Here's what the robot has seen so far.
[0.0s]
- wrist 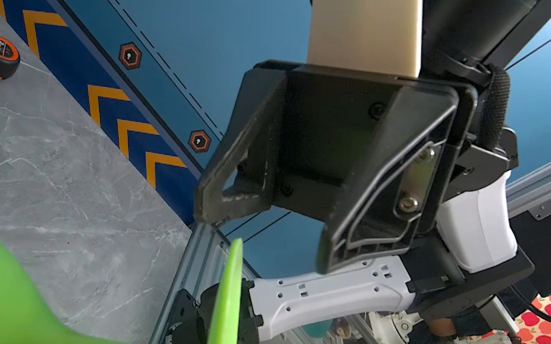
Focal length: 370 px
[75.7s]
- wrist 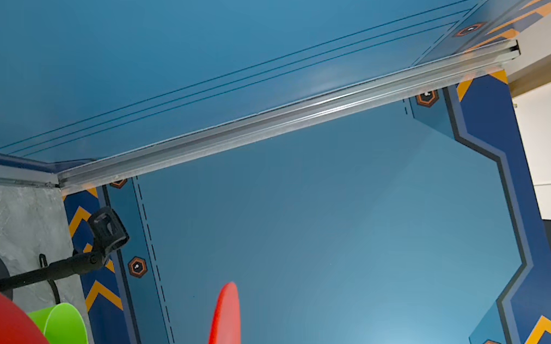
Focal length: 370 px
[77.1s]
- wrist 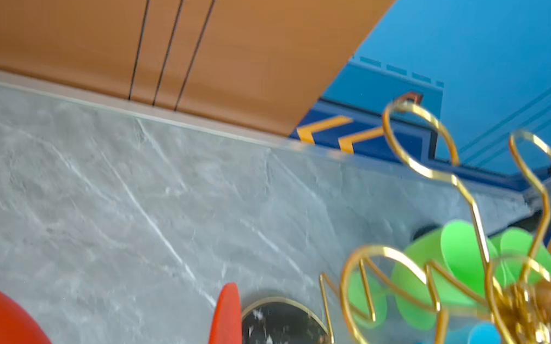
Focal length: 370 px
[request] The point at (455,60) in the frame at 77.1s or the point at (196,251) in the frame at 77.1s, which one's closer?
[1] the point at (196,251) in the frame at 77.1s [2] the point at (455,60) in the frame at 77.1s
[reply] 1
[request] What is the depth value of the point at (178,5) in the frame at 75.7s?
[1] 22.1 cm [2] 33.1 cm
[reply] 2
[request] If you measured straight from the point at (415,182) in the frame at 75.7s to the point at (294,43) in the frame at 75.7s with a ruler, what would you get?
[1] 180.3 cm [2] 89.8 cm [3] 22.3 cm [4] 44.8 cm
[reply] 4
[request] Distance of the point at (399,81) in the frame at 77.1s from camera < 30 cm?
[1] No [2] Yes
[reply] 1
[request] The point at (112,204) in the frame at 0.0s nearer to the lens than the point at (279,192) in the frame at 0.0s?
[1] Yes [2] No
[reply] 2
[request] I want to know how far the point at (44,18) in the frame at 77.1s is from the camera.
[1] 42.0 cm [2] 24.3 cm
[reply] 1
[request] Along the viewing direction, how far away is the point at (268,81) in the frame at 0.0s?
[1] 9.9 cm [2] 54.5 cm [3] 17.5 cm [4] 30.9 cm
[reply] 3
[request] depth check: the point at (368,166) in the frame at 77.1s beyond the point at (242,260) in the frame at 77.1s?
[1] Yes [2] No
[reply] 1
